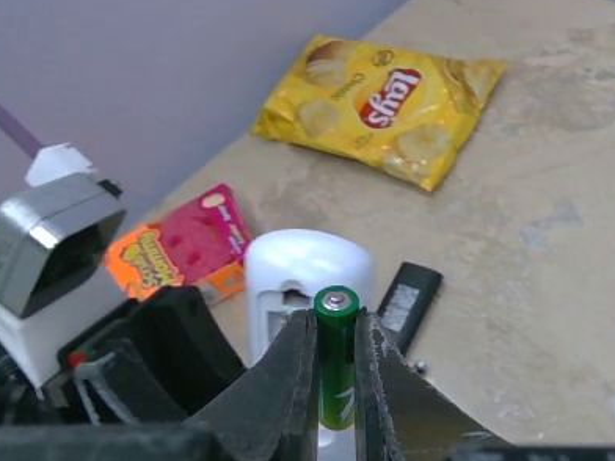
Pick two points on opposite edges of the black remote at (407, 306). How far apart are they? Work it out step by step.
Real size ~ 3.7 cm
Opposite edges: (384, 295), (423, 314)
Apparent size = sqrt((423 - 384)**2 + (314 - 295)**2) = 43 px
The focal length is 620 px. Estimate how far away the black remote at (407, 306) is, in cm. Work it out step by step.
Depth = focal length * real size / apparent size = 620 * 3.7 / 43 = 53.3 cm
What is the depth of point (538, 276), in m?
0.50
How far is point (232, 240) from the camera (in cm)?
57.0
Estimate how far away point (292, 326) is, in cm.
13.3
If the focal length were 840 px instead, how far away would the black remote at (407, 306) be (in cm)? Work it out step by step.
Depth = focal length * real size / apparent size = 840 * 3.7 / 43 = 72.3 cm
